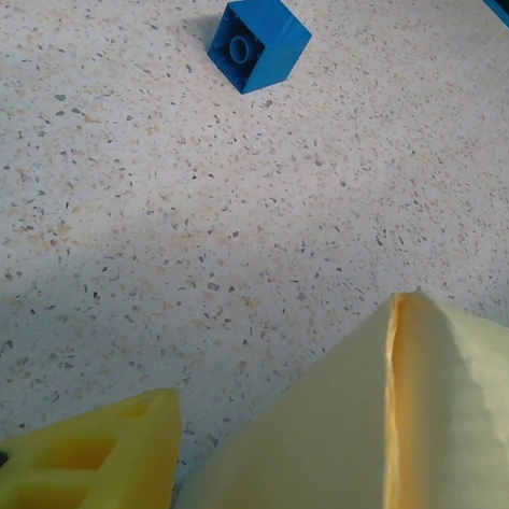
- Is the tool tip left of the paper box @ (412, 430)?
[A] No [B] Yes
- B
